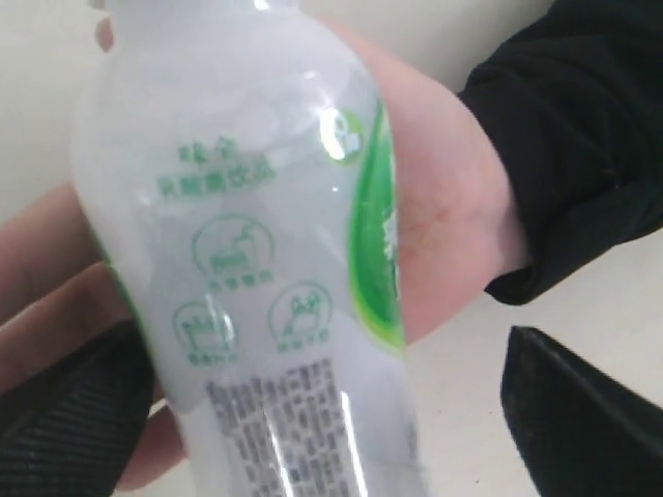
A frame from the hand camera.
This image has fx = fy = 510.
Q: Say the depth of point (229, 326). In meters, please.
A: 0.085
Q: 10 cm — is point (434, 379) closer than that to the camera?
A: No.
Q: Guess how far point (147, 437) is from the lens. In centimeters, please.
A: 12.2
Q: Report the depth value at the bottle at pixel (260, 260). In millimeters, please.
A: 83
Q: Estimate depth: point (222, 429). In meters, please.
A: 0.091
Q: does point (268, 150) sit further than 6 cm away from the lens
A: Yes.
